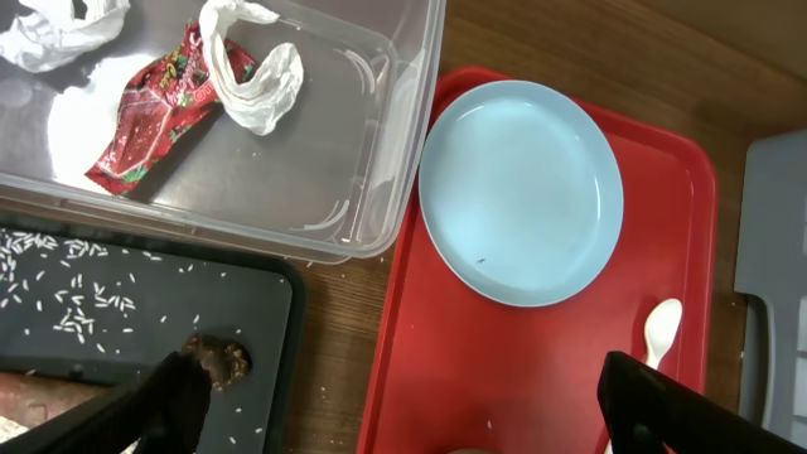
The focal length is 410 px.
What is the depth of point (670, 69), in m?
0.413
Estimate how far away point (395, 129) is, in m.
0.269
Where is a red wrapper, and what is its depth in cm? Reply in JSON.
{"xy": [169, 98], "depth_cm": 27.2}
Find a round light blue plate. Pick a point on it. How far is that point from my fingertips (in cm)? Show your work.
Where the fingertips would meet: at (400, 373), depth ~ 9.5 cm
Round light blue plate: at (522, 182), depth ~ 35.0 cm
Forward = object depth - fingertip depth = 35.0 - 9.5 = 25.5 cm
Right of the fingertips ~ 10.2 cm
Down from the fingertips ~ -7.3 cm
Straight-line distance = sqrt(forward**2 + right**2 + down**2) = sqrt(25.5**2 + 10.2**2 + (-7.3)**2) = 28.4 cm
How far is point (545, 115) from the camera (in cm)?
35.8
